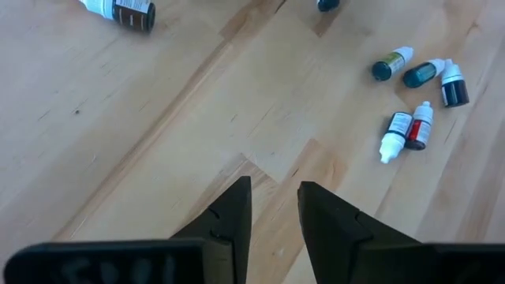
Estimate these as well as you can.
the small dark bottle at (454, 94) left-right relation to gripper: Right.
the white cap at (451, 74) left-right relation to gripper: Right.
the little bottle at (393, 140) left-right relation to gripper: Right.
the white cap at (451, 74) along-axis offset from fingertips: 16 cm.
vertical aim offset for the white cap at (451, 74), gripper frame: Up 4 cm.
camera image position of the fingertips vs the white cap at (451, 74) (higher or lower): Lower.
